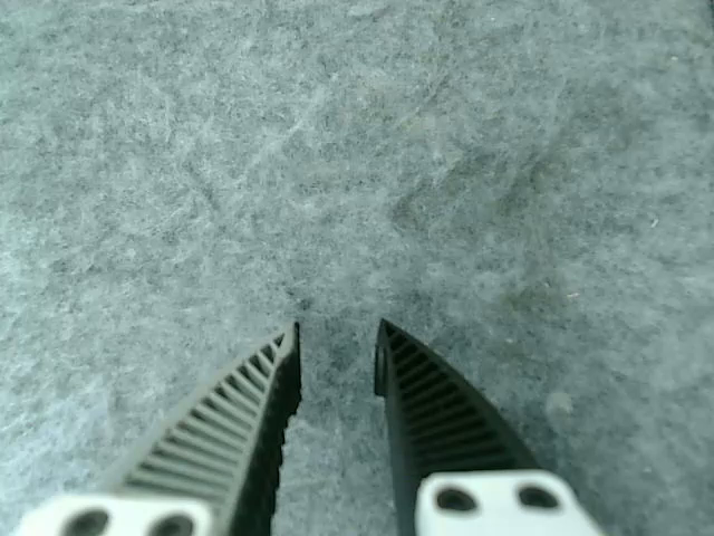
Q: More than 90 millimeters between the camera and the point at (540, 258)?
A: Yes
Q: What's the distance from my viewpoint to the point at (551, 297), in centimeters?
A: About 14 centimeters from the camera.
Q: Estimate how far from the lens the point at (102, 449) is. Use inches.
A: Approximately 6 inches.
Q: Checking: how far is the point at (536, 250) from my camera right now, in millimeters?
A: Depth: 147 millimeters.
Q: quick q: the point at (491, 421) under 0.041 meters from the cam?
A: No
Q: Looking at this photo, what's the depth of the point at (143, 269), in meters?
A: That's 0.16 meters.
